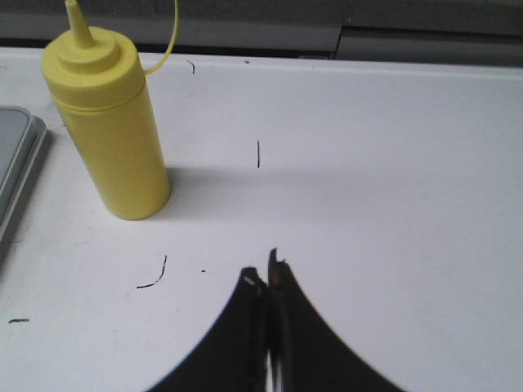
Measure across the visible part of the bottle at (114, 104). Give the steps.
True span ~ 5.9 cm
Edge pixels: (65, 124), (147, 92)
Apparent span = sqrt((147 - 65)**2 + (124 - 92)**2) = 88 px
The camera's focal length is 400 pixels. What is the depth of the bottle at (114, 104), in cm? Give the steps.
Depth = focal length * true span / apparent span = 400 * 5.9 / 88 = 26.8 cm
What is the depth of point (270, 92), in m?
0.49
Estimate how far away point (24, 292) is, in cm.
33.2
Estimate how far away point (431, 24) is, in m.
0.48
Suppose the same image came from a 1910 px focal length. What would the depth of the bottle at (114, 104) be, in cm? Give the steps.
Depth = focal length * true span / apparent span = 1910 * 5.9 / 88 = 128.1 cm
